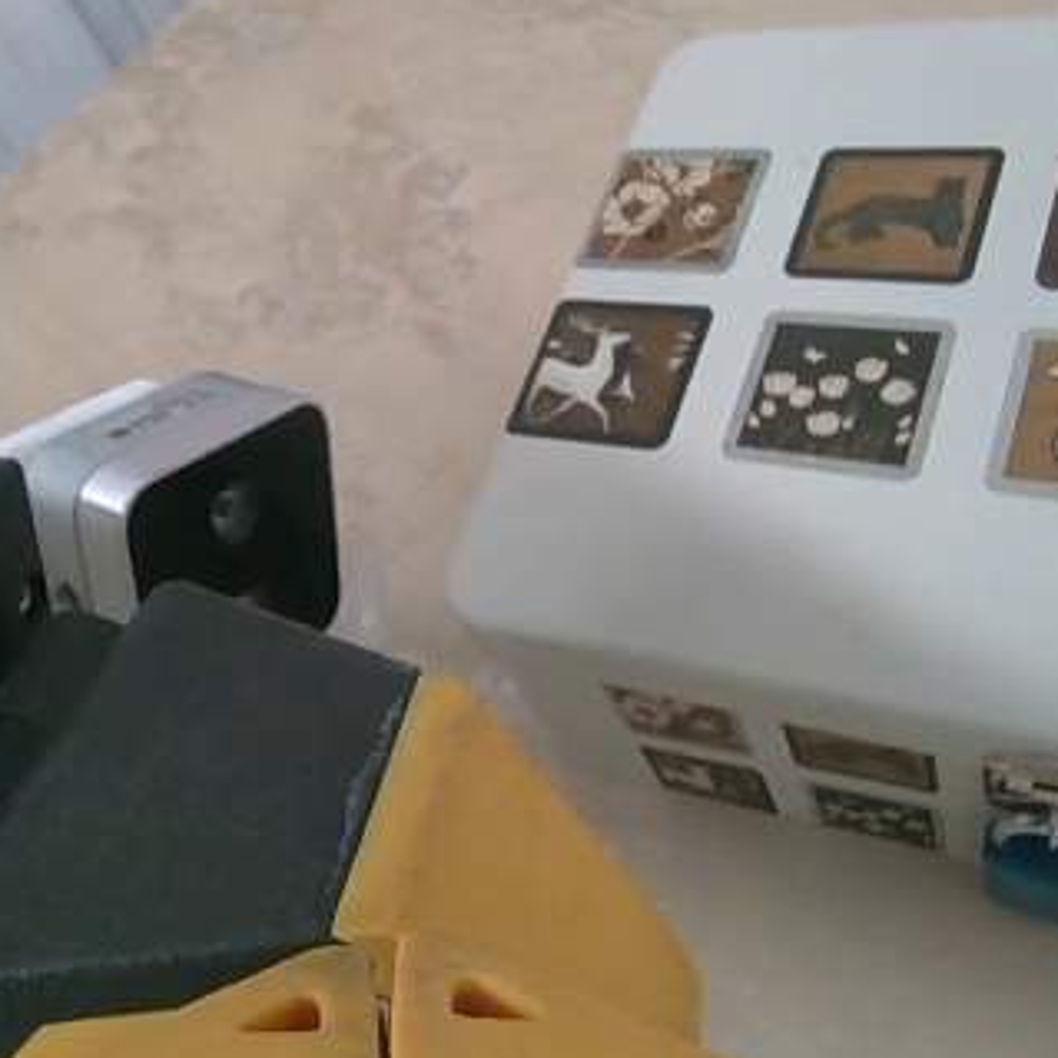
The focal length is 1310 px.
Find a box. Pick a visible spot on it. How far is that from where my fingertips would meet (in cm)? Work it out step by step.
Where the fingertips would meet: pixel (393, 1007), depth ~ 9.4 cm
Box: pixel (970, 492), depth ~ 24.3 cm
Ahead = object depth - fingertip depth = 24.3 - 9.4 = 14.9 cm
Right of the fingertips ~ 10.9 cm
Down from the fingertips ~ -4.2 cm
Straight-line distance = sqrt(ahead**2 + right**2 + down**2) = sqrt(14.9**2 + 10.9**2 + (-4.2)**2) = 18.9 cm
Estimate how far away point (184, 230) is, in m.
0.527
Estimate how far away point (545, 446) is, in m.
0.288
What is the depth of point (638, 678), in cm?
26.3
